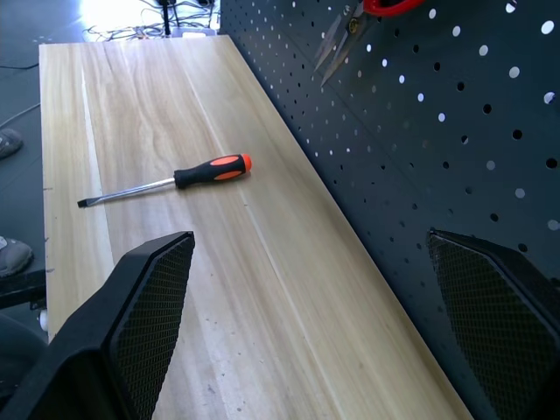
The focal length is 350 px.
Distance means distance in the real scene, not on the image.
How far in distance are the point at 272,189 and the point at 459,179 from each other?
20.4 centimetres

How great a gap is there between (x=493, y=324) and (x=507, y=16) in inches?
6.91

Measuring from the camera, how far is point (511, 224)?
20.5 centimetres

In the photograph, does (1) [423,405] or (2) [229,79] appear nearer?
(1) [423,405]

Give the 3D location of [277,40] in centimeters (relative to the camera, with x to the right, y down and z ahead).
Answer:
(0.2, -21.6, 43.9)

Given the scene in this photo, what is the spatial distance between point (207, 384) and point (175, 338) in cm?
20.3

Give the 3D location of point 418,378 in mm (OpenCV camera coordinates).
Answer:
(119, 141, 285)

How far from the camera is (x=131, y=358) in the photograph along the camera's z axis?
0.062 m

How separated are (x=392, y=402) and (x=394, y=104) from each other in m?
0.234

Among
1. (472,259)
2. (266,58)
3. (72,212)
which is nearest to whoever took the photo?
(472,259)

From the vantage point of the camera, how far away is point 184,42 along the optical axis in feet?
1.852

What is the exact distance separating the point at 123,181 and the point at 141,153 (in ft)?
0.145

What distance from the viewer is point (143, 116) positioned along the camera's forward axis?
43.6 cm

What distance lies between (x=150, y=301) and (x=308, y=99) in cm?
36.6

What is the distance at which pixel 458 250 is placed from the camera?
3.42 inches

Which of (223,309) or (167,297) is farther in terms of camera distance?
(223,309)

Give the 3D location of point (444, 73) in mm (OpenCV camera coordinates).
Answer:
(108, -87, 218)

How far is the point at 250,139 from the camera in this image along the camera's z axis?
1.435 feet

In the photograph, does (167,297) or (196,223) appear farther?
(196,223)

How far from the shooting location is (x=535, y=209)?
19.0cm

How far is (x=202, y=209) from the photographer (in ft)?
1.185

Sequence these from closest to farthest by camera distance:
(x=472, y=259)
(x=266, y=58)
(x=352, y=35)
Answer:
(x=472, y=259), (x=352, y=35), (x=266, y=58)

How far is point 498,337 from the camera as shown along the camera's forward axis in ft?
0.233
